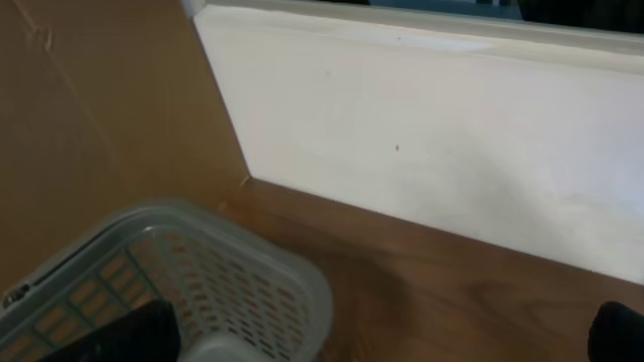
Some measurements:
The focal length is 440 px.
Please report the left/right offset of the grey perforated basket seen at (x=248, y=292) from the gripper.
A: right by 154mm
B: left by 154mm
B
How far forward must the end effector still travel before its fingertips draw even with the grey perforated basket?
A: 319mm
B: 149mm
C: 684mm
A
